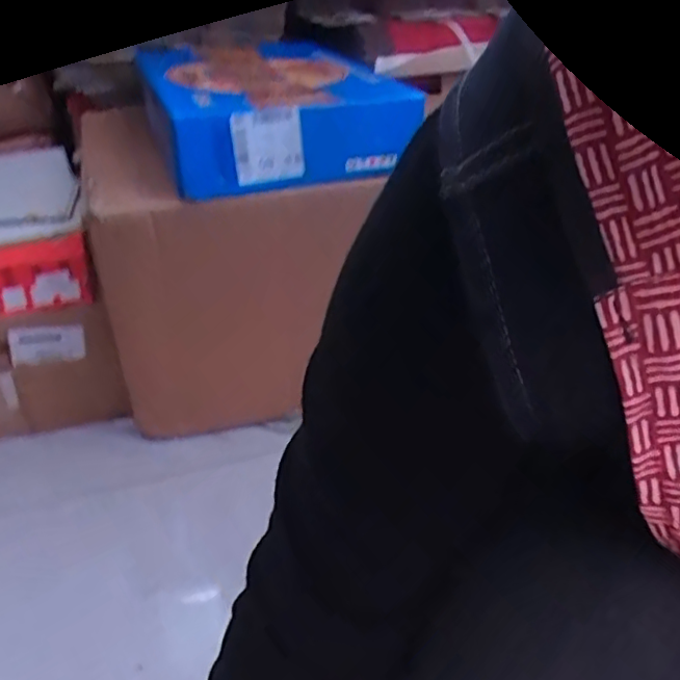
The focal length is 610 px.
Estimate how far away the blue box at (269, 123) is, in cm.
84.9
